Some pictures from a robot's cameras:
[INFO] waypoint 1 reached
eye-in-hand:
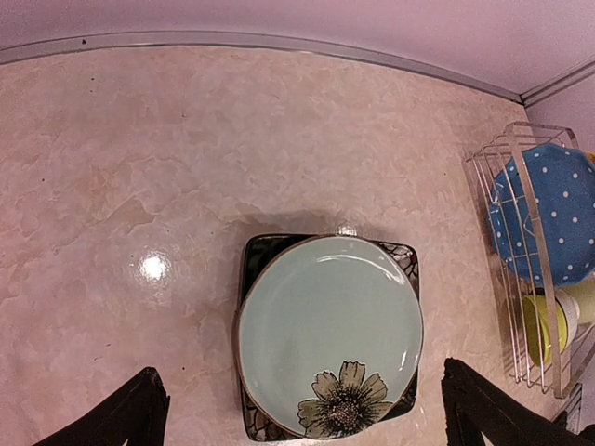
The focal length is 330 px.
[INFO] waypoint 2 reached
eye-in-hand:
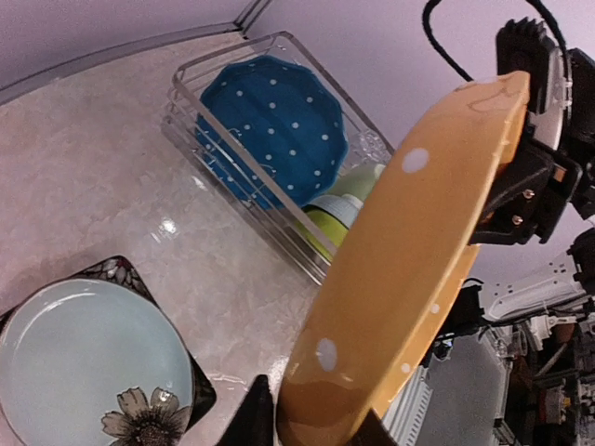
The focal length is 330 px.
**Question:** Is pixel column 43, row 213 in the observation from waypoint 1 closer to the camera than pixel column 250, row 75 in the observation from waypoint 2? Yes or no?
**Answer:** Yes

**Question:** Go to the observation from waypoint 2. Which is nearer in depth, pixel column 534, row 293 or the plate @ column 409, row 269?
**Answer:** plate @ column 409, row 269

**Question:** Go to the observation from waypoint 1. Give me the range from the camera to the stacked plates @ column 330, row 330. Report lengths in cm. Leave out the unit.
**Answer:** 30.2

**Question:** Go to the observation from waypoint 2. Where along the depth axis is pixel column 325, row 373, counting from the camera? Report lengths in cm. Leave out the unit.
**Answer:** 6.7

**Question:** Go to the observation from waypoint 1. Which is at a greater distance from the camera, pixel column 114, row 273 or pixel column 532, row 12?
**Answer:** pixel column 532, row 12

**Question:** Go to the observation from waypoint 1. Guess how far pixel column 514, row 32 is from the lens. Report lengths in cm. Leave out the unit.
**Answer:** 40.0

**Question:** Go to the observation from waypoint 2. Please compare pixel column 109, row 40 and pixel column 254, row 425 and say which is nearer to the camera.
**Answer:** pixel column 254, row 425

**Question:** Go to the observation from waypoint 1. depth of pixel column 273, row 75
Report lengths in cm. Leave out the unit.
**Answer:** 35.4

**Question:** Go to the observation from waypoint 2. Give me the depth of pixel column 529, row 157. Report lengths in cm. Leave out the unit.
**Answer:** 15.7

